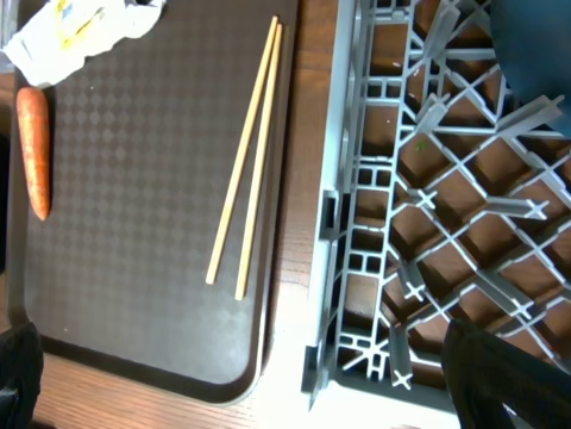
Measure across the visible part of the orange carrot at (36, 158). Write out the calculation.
True span ~ 13.6 cm
Endpoints: (30, 88), (43, 219)
Span in the image = sqrt((43 - 30)**2 + (219 - 88)**2) = 132 px
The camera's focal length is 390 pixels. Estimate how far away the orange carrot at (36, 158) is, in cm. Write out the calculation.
Depth = focal length * true span / span in the image = 390 * 13.6 / 132 = 40.2 cm
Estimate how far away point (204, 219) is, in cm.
35.9
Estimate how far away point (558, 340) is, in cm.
27.4
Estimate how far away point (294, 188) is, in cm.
33.3
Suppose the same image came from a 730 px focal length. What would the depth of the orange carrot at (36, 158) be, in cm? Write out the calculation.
Depth = focal length * true span / span in the image = 730 * 13.6 / 132 = 75.2 cm
